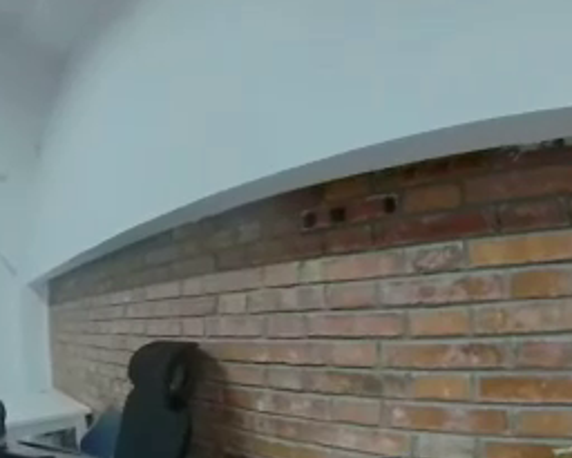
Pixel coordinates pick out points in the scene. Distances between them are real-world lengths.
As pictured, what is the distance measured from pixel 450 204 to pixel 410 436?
0.438 m

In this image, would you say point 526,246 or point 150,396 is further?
point 150,396

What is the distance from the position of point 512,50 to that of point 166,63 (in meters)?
1.023

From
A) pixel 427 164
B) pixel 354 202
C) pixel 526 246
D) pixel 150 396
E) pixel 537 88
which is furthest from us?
pixel 150 396

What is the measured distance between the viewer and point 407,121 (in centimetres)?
48.9

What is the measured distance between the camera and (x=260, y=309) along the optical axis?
0.816m

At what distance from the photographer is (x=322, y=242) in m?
0.727

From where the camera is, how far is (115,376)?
1344 millimetres

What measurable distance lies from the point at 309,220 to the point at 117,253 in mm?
1018

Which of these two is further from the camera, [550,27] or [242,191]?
[242,191]

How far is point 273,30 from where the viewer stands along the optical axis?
76.9cm

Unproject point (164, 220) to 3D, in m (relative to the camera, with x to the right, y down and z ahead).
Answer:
(-0.326, -0.028, 0.958)

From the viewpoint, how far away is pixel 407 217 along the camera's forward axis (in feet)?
1.984

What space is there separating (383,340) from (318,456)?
309mm

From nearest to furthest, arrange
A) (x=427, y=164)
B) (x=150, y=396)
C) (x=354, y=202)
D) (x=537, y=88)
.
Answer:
(x=537, y=88) < (x=427, y=164) < (x=354, y=202) < (x=150, y=396)

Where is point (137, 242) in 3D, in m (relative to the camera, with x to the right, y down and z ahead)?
(-0.557, 0.038, 1.322)

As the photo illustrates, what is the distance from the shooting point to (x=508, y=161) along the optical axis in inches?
19.52

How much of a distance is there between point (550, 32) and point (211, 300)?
948mm

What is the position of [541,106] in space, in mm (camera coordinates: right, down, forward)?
(318, -182, 358)

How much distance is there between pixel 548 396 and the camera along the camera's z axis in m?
0.366

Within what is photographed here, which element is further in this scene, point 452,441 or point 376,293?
point 376,293

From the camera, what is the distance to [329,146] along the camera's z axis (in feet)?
1.902

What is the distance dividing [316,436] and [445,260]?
0.464 metres
